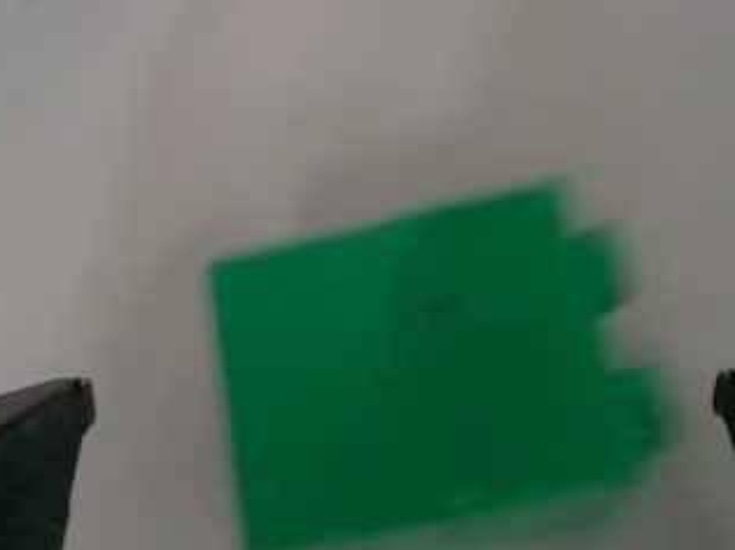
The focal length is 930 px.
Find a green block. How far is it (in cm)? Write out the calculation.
Location: (428, 364)
Opposite edges: (230, 434), (604, 345)
Size in the image = sqrt((604 - 230)**2 + (434 - 345)**2) = 384 px
Actual size ~ 3.9 cm
Distance = focal length * actual size / size in the image = 930 * 3.9 / 384 = 9.4 cm
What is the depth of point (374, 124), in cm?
13.4
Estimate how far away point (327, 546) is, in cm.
9.3
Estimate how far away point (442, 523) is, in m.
0.09
